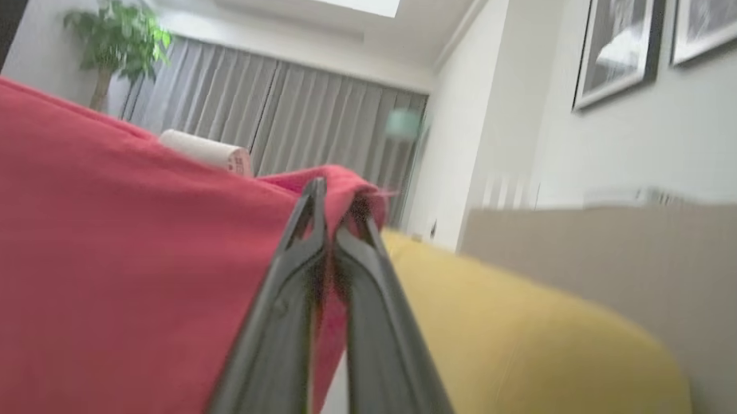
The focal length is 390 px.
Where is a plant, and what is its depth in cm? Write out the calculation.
Location: (116, 40)
Edges: (79, 65), (162, 28)
Size in pixels = sqrt((162 - 79)^2 + (65 - 28)^2) = 91 px
Physical size: about 75.2 cm
Depth = focal length * physical size / size in pixels = 390 * 75.2 / 91 = 322.3 cm
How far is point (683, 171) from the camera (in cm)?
99.6
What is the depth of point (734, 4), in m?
0.912
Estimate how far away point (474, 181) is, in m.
1.851
